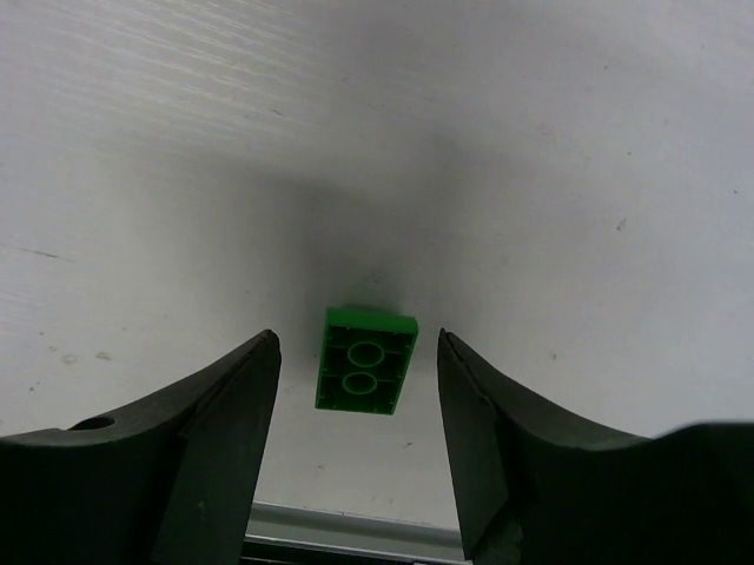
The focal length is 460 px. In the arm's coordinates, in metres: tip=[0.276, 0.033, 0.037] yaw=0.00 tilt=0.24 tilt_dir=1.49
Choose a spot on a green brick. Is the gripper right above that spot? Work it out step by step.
Green brick: pixel (368, 347)
Spot straight below the gripper: (358, 322)
Gap right in the image ≈ 0.004 m
Gap up in the image ≈ -0.015 m
Image right, in the arm's axes = (cos(yaw), sin(yaw)) = (cos(0.00), sin(0.00)) = (1.000, 0.000)
Image up, in the arm's axes = (-sin(yaw), cos(yaw)) = (0.000, 1.000)
Move = gap right × image right + gap up × image up = 0.004 × (1.000, 0.000) + (-0.015) × (0.000, 1.000) = (0.004, -0.015) m
New position = tip + move = (0.276, 0.033) + (0.004, -0.015) = (0.280, 0.018) m
Length of the move = √(0.004² + (-0.015)²) = 0.016 m
Lined up (within 0.02 m)? 0.016 < 0.02, so yes
